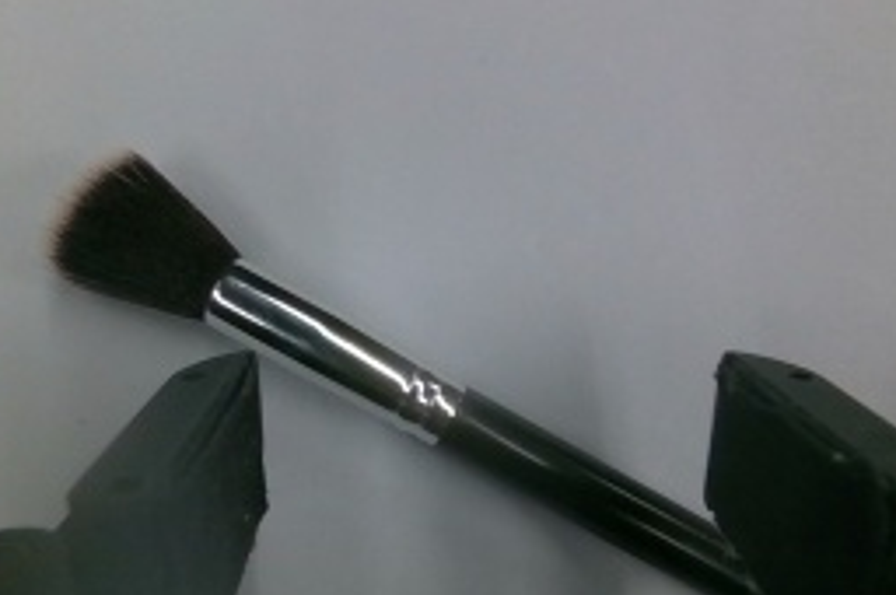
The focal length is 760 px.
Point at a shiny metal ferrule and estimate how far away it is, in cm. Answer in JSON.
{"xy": [260, 313], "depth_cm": 13.0}
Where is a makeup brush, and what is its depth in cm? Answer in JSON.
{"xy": [141, 250], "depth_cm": 12.7}
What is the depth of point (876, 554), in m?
0.068
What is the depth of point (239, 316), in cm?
13.0
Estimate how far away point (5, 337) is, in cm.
13.9
